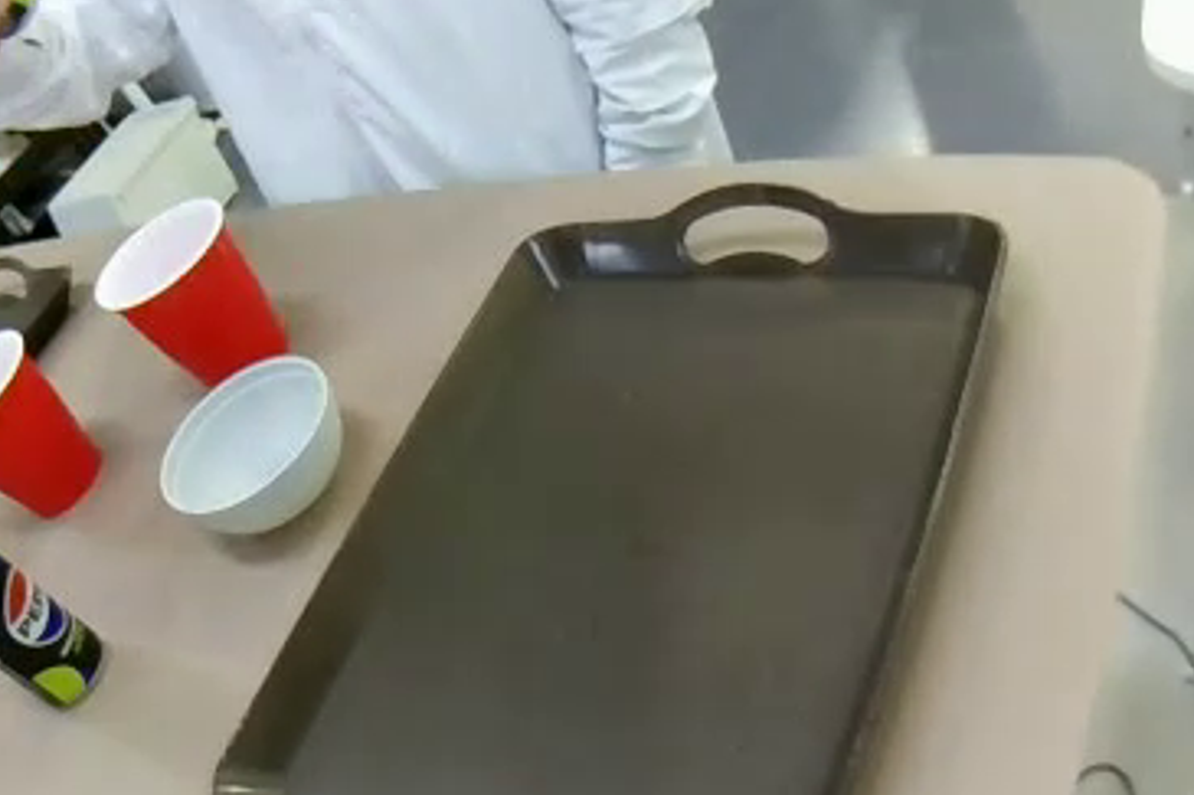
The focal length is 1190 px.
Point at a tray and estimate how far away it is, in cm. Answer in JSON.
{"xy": [564, 708], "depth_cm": 50.4}
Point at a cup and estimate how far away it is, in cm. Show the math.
Pixel: (184, 289)
Opposite edges: (137, 328), (250, 269)
Size in the image = sqrt((250 - 137)^2 + (328 - 269)^2) = 127 px
Real size: about 8.0 cm
Depth = focal length * real size / size in the image = 1190 * 8.0 / 127 = 75.0 cm
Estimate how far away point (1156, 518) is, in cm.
135.9
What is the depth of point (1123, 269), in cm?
50.4
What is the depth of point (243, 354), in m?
0.743
